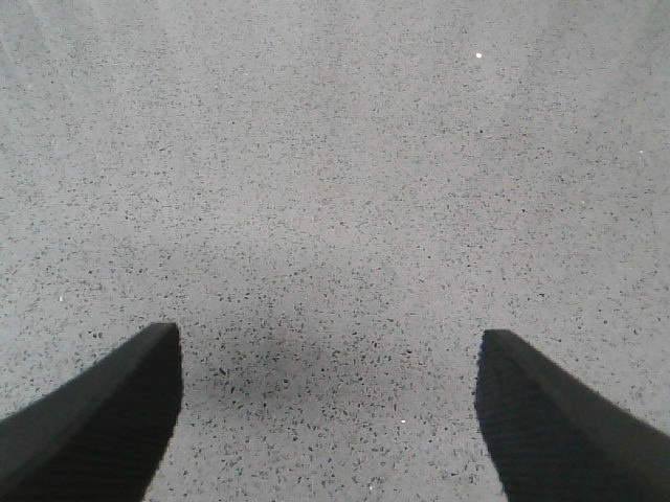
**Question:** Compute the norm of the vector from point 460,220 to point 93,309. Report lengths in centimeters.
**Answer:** around 26.6 centimetres

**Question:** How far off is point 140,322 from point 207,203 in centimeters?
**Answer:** around 10.3 centimetres

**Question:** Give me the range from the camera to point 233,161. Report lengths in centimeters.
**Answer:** around 41.7 centimetres

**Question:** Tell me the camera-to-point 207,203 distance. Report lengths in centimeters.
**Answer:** around 39.2 centimetres

